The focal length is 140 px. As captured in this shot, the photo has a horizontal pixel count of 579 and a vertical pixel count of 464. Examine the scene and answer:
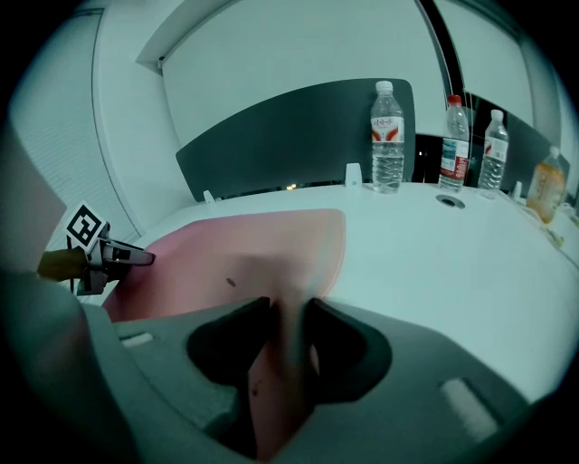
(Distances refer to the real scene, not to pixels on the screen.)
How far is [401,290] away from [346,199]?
0.209 meters

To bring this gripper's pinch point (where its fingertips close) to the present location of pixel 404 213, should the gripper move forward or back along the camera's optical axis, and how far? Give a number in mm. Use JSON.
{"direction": "forward", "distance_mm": 84}

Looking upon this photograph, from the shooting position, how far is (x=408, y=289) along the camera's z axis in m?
0.099

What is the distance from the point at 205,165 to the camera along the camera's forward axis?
42.1cm

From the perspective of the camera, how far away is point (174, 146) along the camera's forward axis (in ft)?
1.923

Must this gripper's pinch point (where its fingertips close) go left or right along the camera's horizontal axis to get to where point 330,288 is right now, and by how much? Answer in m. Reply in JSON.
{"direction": "right", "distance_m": 0.045}

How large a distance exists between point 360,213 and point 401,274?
12.9cm

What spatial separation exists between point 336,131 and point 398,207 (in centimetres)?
21.3

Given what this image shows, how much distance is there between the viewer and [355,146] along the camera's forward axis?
0.274 meters

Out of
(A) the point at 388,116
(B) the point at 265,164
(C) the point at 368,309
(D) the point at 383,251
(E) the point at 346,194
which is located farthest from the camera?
(B) the point at 265,164

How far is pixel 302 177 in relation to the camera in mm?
361

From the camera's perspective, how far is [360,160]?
0.290 metres

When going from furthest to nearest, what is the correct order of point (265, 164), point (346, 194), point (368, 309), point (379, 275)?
point (265, 164), point (346, 194), point (379, 275), point (368, 309)

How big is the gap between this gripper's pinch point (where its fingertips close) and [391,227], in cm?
17.5

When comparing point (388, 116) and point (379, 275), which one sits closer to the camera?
point (379, 275)

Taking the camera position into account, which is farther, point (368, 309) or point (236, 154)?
point (236, 154)

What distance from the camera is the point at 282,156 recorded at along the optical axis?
34.0 cm

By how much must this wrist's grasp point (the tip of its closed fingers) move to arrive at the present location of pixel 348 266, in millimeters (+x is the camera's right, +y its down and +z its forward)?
(69, -13, 32)

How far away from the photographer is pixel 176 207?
661mm

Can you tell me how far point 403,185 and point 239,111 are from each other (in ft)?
2.120

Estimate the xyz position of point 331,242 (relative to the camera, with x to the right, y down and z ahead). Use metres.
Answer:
(0.047, 0.015, 0.154)

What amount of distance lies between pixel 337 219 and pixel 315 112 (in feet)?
0.841

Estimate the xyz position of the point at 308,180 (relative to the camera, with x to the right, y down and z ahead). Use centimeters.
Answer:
(5.0, -13.5, 36.2)

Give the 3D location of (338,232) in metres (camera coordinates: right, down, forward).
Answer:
(0.062, 0.004, 0.171)

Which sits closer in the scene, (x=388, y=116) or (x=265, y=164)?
(x=388, y=116)

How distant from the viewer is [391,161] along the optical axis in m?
0.218

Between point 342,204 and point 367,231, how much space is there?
0.096 meters
